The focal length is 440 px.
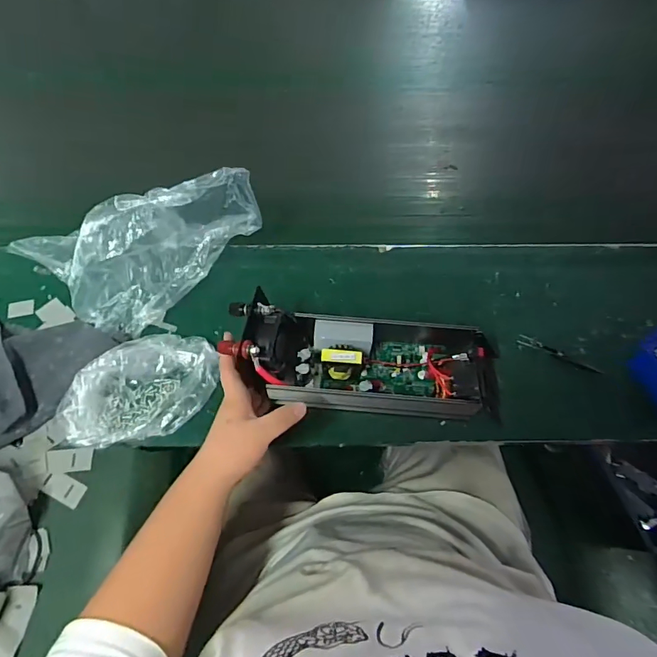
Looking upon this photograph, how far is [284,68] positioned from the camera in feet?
4.21

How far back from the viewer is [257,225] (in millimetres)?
600

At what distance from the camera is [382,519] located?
0.55 meters

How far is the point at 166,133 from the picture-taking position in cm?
140.2

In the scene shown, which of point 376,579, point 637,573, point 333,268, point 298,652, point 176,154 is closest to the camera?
point 298,652

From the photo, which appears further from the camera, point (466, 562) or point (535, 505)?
point (535, 505)

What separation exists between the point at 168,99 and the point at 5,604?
4.416ft

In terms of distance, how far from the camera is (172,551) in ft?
1.32

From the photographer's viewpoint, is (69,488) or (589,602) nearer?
(69,488)

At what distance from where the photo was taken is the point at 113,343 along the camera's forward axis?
1.827 ft

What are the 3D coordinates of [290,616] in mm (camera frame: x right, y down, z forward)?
(-31, 236, 363)

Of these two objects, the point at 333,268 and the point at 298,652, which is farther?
the point at 333,268

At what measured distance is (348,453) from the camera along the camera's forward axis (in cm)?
64.7

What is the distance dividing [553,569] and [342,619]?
1.08 meters

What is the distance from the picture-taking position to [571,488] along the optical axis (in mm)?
1141

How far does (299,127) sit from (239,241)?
41.0cm

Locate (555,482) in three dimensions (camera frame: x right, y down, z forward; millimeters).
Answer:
(595, 403, 1159)

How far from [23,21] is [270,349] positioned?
134.7cm

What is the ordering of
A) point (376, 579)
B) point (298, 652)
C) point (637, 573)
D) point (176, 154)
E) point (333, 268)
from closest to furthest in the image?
point (298, 652) → point (376, 579) → point (333, 268) → point (637, 573) → point (176, 154)

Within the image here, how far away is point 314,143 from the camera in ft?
4.51

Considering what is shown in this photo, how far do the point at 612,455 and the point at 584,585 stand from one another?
1.142 ft

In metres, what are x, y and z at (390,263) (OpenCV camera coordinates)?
(0.090, -0.095, 0.649)

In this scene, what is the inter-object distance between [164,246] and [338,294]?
0.26 metres
